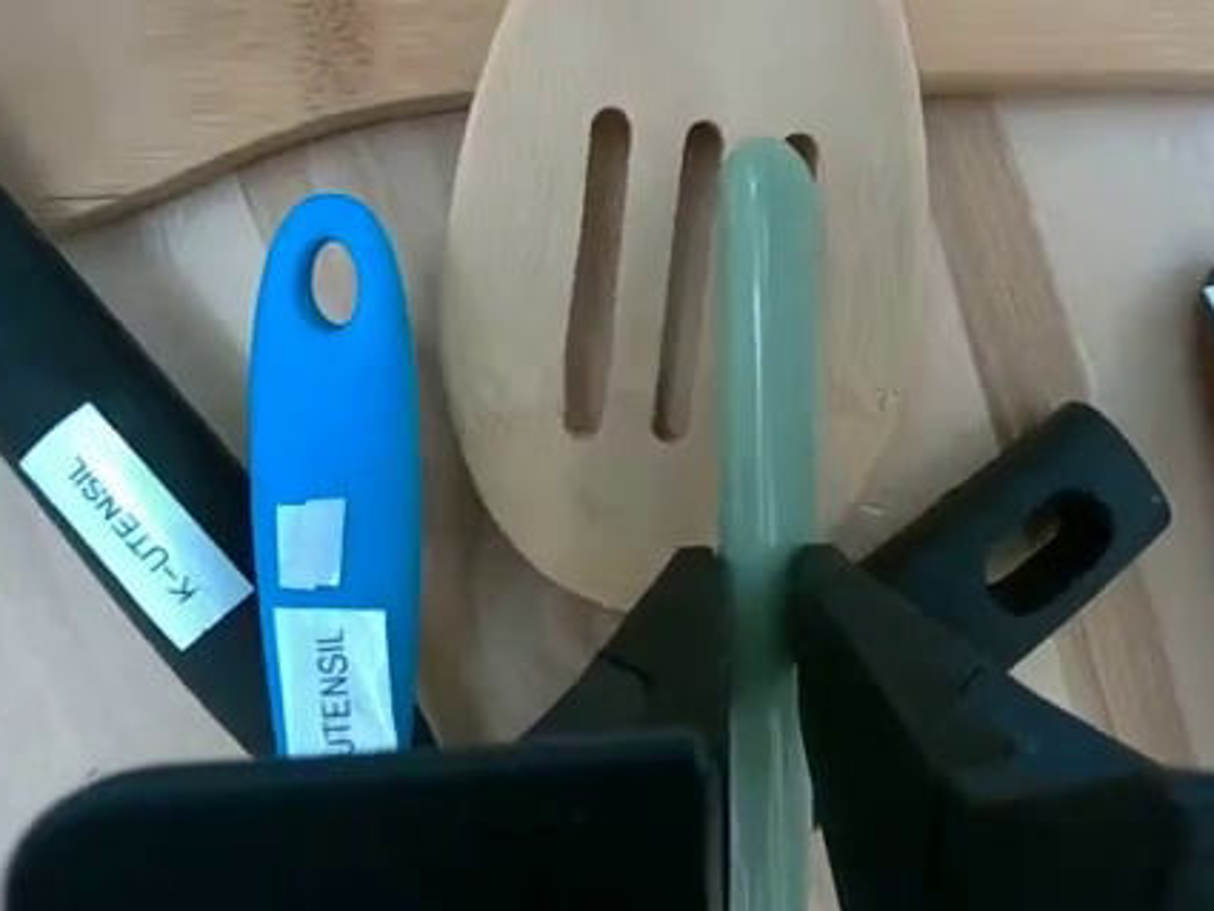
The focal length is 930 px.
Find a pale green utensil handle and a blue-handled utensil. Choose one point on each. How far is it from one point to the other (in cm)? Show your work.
Pale green utensil handle: pixel (764, 364), depth: about 10.2 cm
Blue-handled utensil: pixel (332, 424), depth: about 9.4 cm
Difference in the image plane: about 4.5 cm
Depth difference = 10.2 - 9.4 = 0.8 cm
Distance = sqrt(difference in the image plane^2 + depth difference^2) = sqrt(4.5^2 + 0.8^2) = 4.6 cm
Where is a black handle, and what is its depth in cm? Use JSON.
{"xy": [12, 378], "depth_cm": 10.0}
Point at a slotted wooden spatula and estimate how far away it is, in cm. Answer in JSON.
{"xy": [635, 224], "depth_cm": 10.8}
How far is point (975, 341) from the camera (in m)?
0.125
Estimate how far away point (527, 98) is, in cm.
10.6
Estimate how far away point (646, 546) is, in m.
0.108
